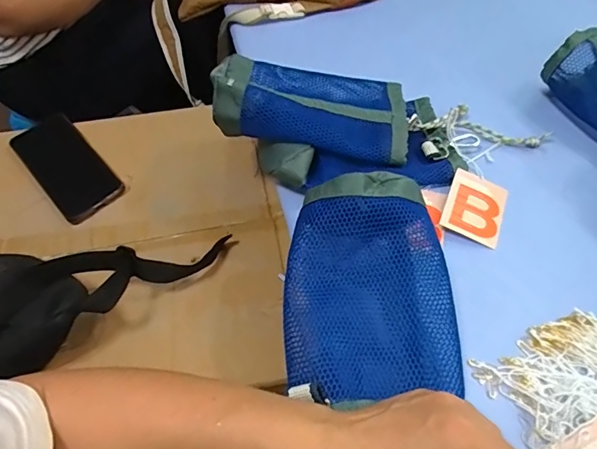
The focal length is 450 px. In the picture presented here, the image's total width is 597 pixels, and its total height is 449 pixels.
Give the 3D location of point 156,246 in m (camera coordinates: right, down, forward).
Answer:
(-0.166, 0.026, 0.531)

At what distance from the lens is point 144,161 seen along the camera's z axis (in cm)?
59.6

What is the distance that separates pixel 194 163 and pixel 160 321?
0.236m

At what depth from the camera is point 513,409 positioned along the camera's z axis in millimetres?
322

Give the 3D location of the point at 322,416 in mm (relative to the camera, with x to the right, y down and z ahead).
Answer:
(14, 115, 273)

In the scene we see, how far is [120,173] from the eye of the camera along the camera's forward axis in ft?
1.889

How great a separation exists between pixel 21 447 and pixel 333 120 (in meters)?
0.380

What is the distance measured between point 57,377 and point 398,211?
0.912ft

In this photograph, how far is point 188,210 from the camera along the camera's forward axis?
0.569 metres

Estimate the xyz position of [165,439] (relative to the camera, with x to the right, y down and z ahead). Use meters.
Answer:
(-0.081, 0.131, 0.277)

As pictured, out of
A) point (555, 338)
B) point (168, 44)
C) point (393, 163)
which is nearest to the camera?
point (555, 338)

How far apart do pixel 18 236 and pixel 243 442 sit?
0.426m

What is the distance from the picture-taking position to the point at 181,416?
10.98 inches

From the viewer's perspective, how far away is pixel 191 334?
1.422ft

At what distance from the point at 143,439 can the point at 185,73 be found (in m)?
0.730

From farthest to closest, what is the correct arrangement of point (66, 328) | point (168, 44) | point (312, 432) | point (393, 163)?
point (168, 44) > point (393, 163) > point (66, 328) > point (312, 432)

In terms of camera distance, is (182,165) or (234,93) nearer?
(234,93)

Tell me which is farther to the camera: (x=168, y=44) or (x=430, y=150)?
(x=168, y=44)

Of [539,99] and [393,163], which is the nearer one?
[393,163]

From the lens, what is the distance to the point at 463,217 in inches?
16.79

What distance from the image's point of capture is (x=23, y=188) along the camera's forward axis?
0.572 m

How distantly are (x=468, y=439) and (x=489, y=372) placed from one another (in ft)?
0.376

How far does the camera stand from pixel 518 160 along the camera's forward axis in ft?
1.600
